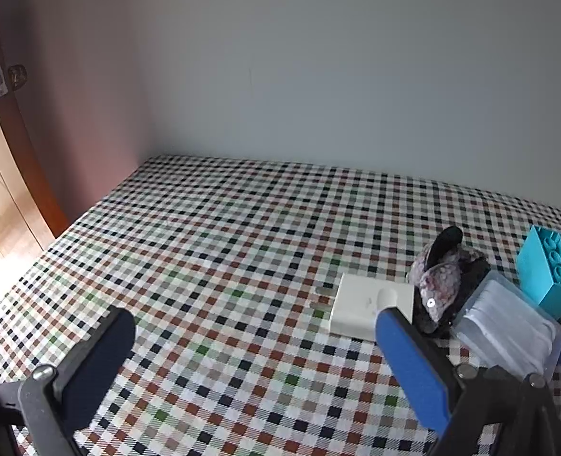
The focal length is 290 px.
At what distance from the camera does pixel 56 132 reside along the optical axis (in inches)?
17.73

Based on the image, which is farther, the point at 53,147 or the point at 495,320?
the point at 53,147

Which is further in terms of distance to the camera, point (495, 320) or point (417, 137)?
point (417, 137)

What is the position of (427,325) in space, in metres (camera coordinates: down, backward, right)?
(0.059, -0.156, 0.090)

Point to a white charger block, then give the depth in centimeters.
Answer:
[368,306], 15.8 centimeters

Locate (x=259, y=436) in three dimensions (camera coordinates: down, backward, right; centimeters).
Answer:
(10.5, -12.0, -0.8)

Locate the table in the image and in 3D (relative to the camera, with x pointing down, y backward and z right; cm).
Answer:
[215,235], at (0.6, -24.8, -5.6)

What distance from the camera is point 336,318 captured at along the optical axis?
0.515ft

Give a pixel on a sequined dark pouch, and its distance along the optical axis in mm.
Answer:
[449, 278], 155 mm

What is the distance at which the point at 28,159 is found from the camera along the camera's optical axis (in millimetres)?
344

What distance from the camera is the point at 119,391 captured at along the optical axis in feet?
0.450

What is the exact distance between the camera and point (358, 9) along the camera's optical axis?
0.695ft

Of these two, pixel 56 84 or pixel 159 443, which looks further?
pixel 56 84

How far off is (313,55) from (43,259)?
355mm

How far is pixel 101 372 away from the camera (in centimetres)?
7.1

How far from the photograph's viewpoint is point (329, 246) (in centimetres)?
22.9

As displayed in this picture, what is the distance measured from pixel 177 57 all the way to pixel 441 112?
306 mm

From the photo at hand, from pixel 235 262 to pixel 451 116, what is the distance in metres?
0.251

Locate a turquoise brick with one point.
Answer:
[549,273]

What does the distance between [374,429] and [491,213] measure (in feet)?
0.768

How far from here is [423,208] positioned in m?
0.256
